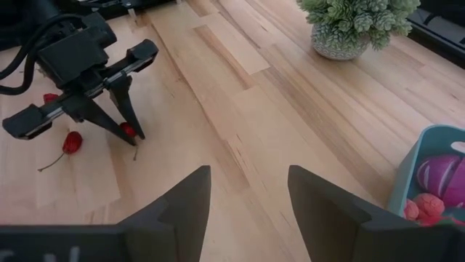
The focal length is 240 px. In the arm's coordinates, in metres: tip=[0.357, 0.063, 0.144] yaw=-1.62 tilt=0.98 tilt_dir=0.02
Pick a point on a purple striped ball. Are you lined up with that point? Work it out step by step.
Purple striped ball: at (447, 174)
Going straight down, the gripper lands at: (257, 241)
Gap right in the picture ~ 0.186 m
Gap up in the picture ~ 0.050 m
Picture right, in the arm's axes = (cos(yaw), sin(yaw)) = (cos(-1.62), sin(-1.62)) = (-0.049, -0.999)
Picture up, in the arm's axes = (-sin(yaw), cos(yaw)) = (0.999, -0.049)
Move = gap right * picture right + gap up * picture up = 0.186 * (-0.049, -0.999) + 0.050 * (0.999, -0.049) = (0.041, -0.188) m
Target = tip + move = (0.357, 0.063) + (0.041, -0.188) = (0.398, -0.125) m
Distance to move = sqrt(0.041**2 + (-0.188)**2) = 0.192 m
Lined up (within 0.02 m)? 0.192 >= 0.02, so no
